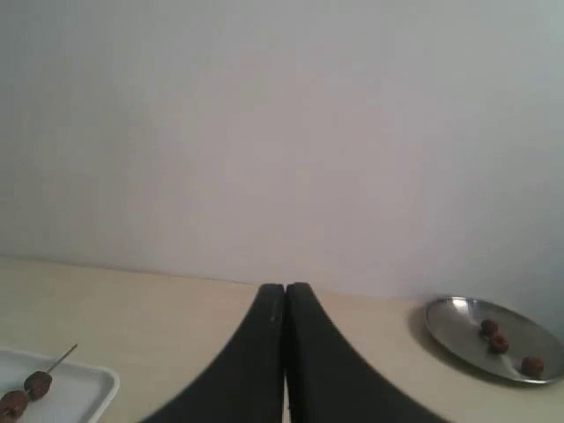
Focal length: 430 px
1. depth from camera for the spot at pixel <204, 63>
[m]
0.61 meters
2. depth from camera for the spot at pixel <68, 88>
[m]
0.64 meters
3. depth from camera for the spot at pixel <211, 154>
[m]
0.66 meters
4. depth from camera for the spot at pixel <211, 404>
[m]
0.06 meters
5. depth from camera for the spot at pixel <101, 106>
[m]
0.64 meters
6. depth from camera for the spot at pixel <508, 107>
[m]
0.62 meters
